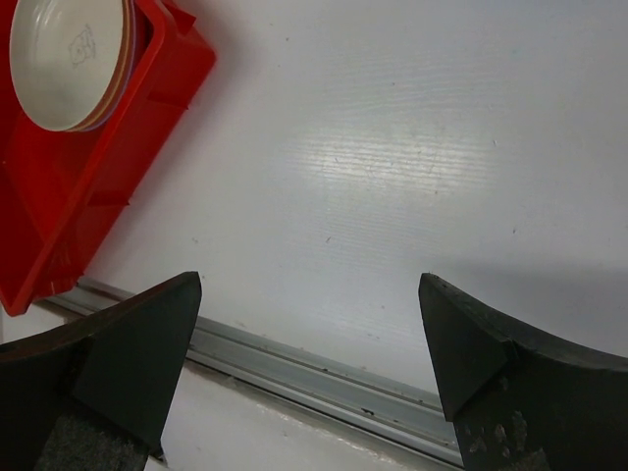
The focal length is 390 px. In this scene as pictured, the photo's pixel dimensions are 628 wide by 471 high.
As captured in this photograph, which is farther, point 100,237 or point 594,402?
point 100,237

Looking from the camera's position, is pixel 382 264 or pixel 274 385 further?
pixel 274 385

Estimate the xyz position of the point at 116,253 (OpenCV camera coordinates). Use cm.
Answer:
(-26.2, 2.6, 48.4)

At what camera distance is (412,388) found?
309 mm

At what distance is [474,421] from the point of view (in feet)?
0.312

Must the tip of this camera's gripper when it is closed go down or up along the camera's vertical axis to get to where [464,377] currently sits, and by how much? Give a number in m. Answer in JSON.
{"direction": "down", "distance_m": 0.019}

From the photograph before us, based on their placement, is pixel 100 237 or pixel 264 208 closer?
pixel 264 208

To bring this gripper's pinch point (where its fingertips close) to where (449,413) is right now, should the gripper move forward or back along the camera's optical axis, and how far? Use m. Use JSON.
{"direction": "back", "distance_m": 0.035}

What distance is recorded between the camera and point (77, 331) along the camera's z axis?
0.087 metres

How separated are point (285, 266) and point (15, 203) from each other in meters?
0.479

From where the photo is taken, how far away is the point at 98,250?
502 millimetres

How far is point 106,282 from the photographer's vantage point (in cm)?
50.2

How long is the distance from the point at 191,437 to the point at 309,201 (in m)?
0.313

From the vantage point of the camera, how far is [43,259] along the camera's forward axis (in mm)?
428

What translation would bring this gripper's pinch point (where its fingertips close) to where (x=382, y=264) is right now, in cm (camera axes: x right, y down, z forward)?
(5.4, 0.6, 16.2)

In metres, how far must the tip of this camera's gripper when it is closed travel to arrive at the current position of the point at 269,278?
0.225

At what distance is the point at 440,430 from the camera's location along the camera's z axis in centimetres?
30.8

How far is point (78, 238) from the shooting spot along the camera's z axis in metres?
0.444

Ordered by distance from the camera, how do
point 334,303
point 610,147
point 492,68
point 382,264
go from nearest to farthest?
point 610,147 → point 492,68 → point 382,264 → point 334,303

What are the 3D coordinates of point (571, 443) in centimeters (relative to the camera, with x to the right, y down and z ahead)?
(4.0, 3.4, 6.1)

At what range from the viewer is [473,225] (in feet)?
0.900

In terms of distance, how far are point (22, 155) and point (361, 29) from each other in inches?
21.96

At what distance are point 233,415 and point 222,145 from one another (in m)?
0.279

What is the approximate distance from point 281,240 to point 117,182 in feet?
0.663

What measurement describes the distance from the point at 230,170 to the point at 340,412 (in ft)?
0.829

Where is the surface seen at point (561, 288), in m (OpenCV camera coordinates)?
(0.157, 0.037, 0.251)

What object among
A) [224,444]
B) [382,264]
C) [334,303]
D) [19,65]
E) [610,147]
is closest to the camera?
[610,147]
